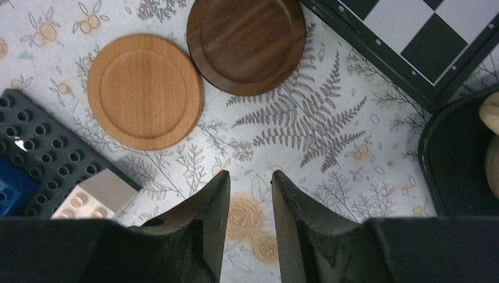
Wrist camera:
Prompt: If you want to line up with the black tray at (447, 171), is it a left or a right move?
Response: right

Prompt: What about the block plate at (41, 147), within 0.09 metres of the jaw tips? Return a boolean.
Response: false

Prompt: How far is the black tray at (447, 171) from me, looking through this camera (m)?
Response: 0.218

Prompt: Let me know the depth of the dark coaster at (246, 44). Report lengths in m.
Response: 0.193

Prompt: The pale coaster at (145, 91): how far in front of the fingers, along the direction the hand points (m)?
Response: 0.077

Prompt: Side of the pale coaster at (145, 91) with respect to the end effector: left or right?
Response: left

